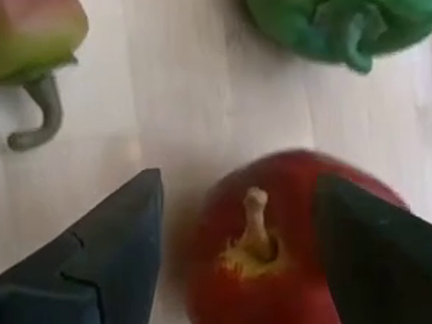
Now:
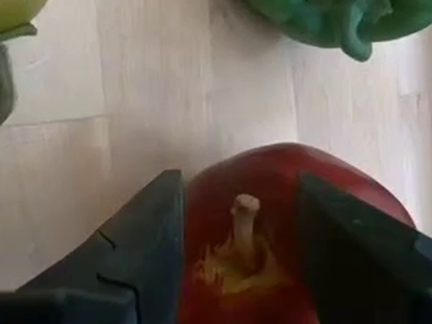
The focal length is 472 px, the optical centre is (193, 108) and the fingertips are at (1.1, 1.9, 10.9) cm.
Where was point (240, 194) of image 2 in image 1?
[249, 188]
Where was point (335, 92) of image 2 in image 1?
[349, 104]
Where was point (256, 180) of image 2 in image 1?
[269, 180]
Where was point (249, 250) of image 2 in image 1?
[263, 240]
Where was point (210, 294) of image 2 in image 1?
[231, 280]
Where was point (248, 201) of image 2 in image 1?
[256, 194]
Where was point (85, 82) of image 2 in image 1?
[120, 103]
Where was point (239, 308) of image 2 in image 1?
[255, 292]
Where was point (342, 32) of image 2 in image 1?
[343, 50]
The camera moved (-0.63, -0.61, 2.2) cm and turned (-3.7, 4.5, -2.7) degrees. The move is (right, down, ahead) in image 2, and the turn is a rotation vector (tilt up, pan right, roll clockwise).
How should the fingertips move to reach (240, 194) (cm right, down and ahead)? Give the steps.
Same point in image 1: (249, 188)
Lens distortion: small
Corrected for the turn = (249, 188) rotated by (3.7, -4.5, 2.7) degrees = (208, 158)
Disparity in y = 158 - 194 = -36 px
Pixels from centre = 158 - 108 = 50 px
Depth = (focal length * move down - pixels from centre * move ahead) / disparity = (472 * (-0.61) - 50 * 2.2) / (-36) = (-287.92 - 110) / (-36) = -397.92 / (-36) = 11.1 cm
Right of the camera = (x - centre x) * depth / focal length = (240 - 193) * 11.1 / 472 = 1.1 cm
Down from the camera = (y - centre y) * depth / focal length = (194 - 108) * 11.1 / 472 = 2.0 cm
From the fingertips = (right, down, depth) - fingertips = (1.1, 2.0, 11.1) - (1.1, 1.9, 10.9) = (0.0, 0.1, 0.2) cm
Between the fingers? yes
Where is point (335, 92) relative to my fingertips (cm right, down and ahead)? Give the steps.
Same point in image 1: (349, 104)
Lens distortion: small
Corrected for the turn = (349, 104) rotated by (3.7, -4.5, 2.7) degrees = (310, 80)
Disparity in x = 310 - 335 = -25 px
Pixels from centre = 310 - 193 = 117 px
Depth = (focal length * move right - pixels from centre * move ahead) / disparity = (472 * (-0.63) - 117 * 2.2) / (-25) = (-297.36 - 257.4) / (-25) = -554.76 / (-25) = 22.2 cm
Right of the camera = (x - centre x) * depth / focal length = (335 - 193) * 22.2 / 472 = 6.7 cm
Down from the camera = (y - centre y) * depth / focal length = (92 - 108) * 22.2 / 472 = -0.8 cm
From the fingertips = (right, down, depth) - fingertips = (6.7, -0.8, 22.2) - (1.1, 1.9, 10.9) = (5.6, -2.7, 11.3) cm
Between the fingers? no
